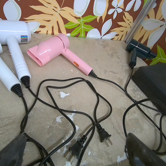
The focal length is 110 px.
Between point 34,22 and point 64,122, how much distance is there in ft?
1.493

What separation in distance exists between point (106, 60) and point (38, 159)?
447mm

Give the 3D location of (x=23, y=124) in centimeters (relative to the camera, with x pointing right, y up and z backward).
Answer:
(-13.4, -8.8, -23.2)

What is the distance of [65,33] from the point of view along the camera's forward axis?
0.583 meters

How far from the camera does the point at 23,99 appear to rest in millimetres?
257

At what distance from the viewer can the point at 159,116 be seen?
39.8 centimetres

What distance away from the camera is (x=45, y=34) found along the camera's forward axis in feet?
1.745

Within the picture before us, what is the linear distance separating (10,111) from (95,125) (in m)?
0.212

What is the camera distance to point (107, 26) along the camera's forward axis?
2.188 feet

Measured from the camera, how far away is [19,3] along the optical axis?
1.328 ft

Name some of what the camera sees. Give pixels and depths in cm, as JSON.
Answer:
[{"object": "loose plug", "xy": [77, 148], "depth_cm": 22.9}]

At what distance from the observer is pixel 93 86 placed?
1.231ft

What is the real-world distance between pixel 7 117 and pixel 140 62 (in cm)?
66.8

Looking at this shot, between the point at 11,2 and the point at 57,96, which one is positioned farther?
the point at 11,2

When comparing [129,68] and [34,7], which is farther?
[129,68]

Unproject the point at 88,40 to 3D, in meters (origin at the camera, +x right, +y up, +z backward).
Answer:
(0.029, 0.226, -0.598)

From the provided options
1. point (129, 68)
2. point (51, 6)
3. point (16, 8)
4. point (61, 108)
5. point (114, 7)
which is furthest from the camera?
point (114, 7)

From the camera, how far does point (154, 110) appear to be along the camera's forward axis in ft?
1.346
